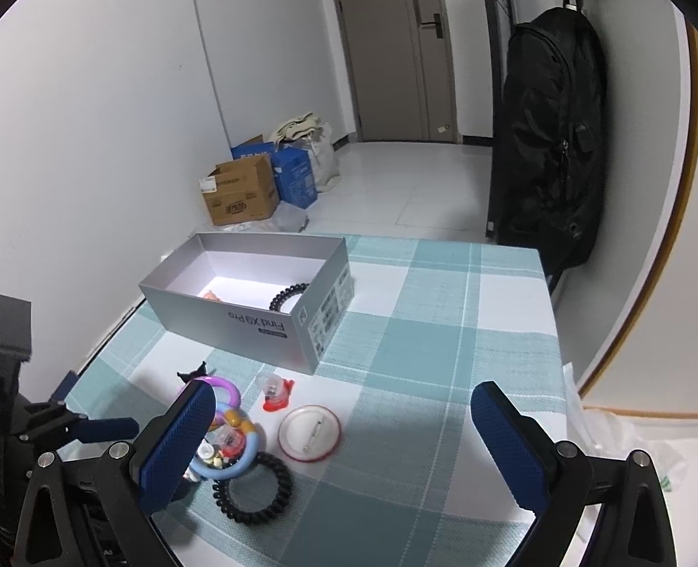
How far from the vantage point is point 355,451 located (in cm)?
16.7

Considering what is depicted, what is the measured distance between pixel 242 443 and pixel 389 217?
1212 mm

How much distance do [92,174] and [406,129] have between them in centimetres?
221.4

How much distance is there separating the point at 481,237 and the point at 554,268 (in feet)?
2.30

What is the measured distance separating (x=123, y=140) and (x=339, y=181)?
1.20m

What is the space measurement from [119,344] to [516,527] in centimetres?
38.8

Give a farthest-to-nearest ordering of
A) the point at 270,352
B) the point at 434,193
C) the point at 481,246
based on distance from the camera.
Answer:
1. the point at 434,193
2. the point at 481,246
3. the point at 270,352

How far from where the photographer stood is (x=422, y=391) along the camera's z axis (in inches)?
7.63

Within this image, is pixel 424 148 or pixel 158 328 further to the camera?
pixel 424 148

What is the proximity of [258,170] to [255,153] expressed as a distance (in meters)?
0.26

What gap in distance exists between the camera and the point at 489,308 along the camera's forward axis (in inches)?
9.59

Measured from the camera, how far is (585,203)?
12.71 inches

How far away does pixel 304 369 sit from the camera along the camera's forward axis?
8.55 inches

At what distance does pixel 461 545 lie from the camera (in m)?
0.11

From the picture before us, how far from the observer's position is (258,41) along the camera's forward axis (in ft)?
3.99

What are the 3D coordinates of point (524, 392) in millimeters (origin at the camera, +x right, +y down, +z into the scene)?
(120, 73, 175)

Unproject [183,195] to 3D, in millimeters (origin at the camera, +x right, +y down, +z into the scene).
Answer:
(-659, -358, 1069)

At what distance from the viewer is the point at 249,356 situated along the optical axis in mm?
237

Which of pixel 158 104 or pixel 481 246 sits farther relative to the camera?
pixel 158 104

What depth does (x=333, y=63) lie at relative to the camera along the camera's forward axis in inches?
78.43

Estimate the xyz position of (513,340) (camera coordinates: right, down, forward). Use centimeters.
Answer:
(12.8, 4.3, 21.1)

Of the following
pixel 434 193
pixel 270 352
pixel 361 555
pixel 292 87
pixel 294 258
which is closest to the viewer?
pixel 361 555

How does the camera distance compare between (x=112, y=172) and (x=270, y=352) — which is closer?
(x=270, y=352)
